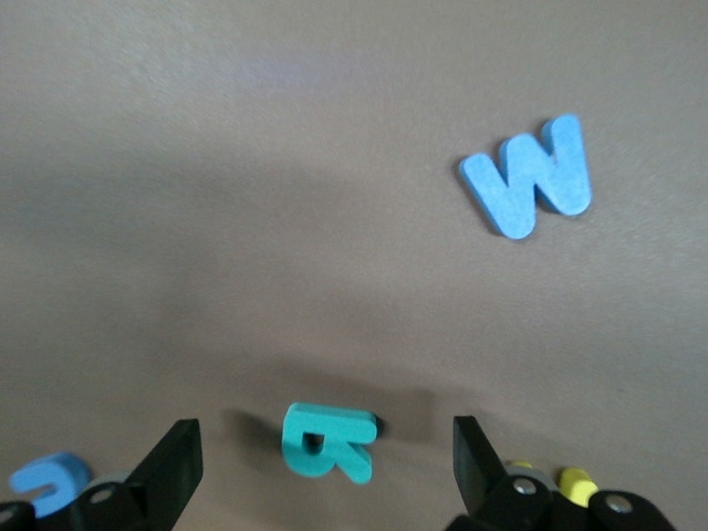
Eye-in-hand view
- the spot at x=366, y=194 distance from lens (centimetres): 15
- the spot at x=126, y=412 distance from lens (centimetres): 17
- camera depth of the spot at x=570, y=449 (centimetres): 16
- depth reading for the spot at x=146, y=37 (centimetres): 14
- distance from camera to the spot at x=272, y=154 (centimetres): 15
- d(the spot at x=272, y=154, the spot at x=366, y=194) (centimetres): 4
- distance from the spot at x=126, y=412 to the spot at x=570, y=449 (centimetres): 17
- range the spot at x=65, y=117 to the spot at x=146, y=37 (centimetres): 4
